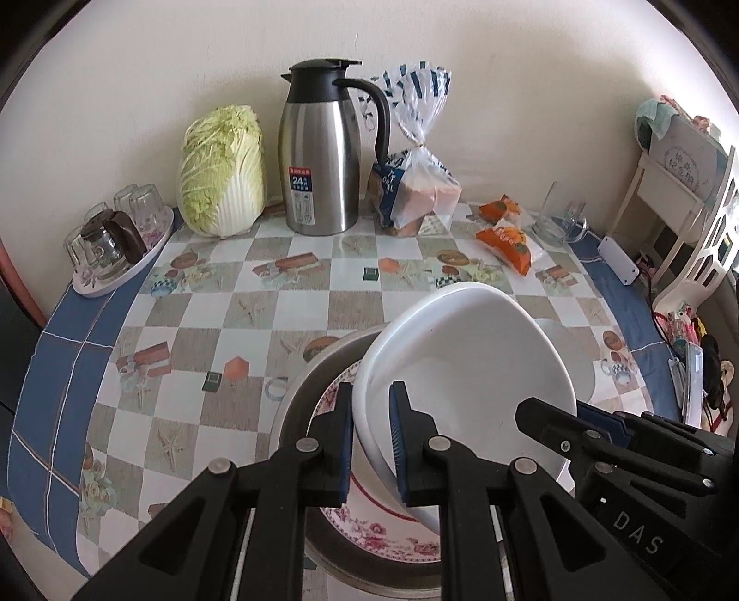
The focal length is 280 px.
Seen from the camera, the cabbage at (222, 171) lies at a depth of 12.3 inches.
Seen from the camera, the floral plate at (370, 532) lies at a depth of 6.3 inches.
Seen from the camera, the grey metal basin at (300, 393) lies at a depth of 8.4 inches.
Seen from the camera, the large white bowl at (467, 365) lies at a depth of 6.0 inches.
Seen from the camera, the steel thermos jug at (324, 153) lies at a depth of 13.4 inches.
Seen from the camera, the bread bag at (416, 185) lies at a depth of 14.2 inches.
